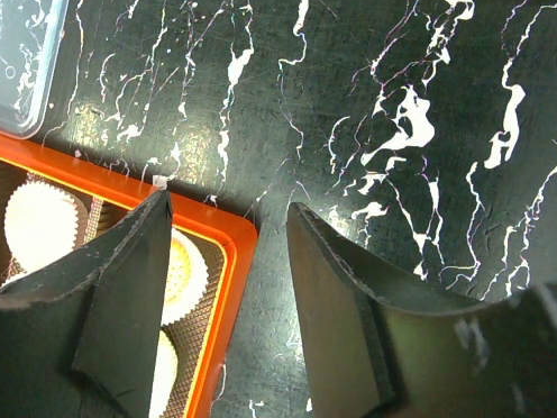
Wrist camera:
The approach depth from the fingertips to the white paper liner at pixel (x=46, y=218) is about 0.098 m.
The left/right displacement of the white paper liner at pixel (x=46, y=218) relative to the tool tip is 0.138 m left.
